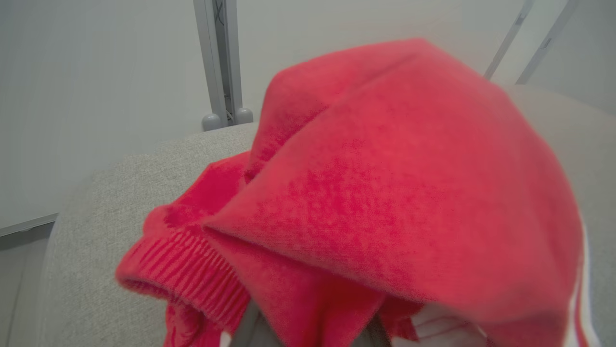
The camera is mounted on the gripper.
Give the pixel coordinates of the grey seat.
(96, 203)
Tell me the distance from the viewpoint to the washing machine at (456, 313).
not in this picture
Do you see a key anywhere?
no
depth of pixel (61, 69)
347 mm
